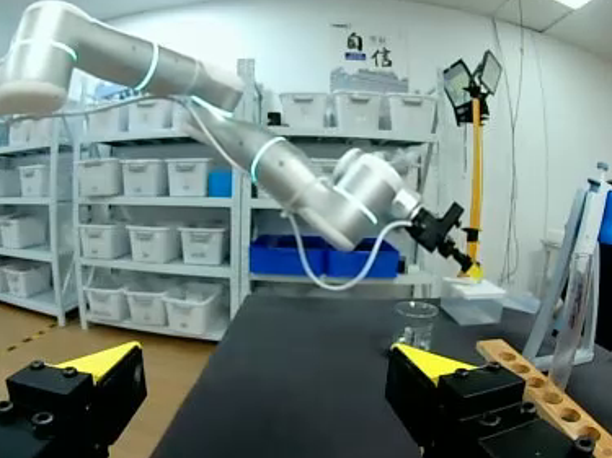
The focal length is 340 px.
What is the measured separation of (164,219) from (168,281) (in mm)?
476

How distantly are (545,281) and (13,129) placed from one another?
447.8 cm

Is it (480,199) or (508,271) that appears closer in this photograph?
(480,199)

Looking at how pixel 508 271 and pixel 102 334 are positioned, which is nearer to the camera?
pixel 102 334

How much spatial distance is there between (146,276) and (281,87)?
171.6cm

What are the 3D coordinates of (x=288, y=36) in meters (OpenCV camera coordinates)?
(-0.105, -1.466, 2.336)

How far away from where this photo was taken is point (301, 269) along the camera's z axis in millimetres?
1913

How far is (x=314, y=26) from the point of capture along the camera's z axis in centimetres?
232.6

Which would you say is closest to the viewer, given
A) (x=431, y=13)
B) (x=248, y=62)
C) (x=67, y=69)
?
(x=67, y=69)

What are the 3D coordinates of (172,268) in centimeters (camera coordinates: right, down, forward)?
(-80.5, 23.9, 196.6)

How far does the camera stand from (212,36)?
2.343 metres

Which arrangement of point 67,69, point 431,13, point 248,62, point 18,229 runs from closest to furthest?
point 67,69
point 248,62
point 18,229
point 431,13

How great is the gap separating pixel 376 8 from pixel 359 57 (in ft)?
1.618

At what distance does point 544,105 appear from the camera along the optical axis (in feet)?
7.650

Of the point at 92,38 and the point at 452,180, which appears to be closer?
the point at 92,38

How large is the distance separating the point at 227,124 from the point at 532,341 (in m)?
0.649

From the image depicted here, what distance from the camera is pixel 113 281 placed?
223.5 cm

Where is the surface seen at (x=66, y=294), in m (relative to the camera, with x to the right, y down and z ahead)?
(-1.827, 0.512, 2.148)

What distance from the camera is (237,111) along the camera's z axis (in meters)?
1.881

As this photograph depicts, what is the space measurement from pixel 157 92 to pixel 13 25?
3.305 meters

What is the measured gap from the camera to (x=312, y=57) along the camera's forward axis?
2.349m

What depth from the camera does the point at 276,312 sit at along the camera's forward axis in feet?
2.278

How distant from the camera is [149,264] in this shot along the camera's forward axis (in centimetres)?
196.2
